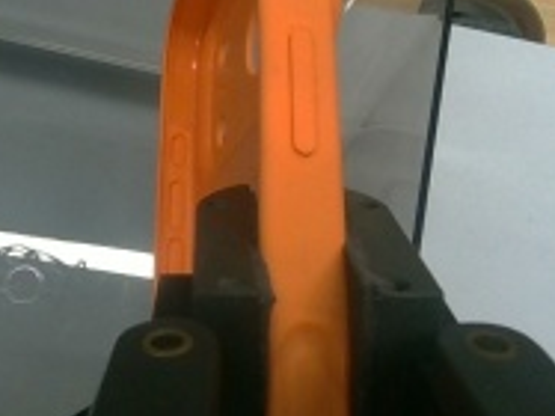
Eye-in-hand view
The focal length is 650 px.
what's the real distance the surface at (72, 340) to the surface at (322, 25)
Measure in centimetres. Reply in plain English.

Close to 14 centimetres.

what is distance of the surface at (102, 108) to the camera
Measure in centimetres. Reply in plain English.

22 centimetres, roughly.

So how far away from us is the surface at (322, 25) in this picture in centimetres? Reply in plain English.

About 9 centimetres.

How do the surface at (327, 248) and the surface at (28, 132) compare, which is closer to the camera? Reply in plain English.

The surface at (327, 248) is closest.

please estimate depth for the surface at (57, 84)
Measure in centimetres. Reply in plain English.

Approximately 22 centimetres.

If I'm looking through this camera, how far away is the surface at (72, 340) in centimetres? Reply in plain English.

20 centimetres.

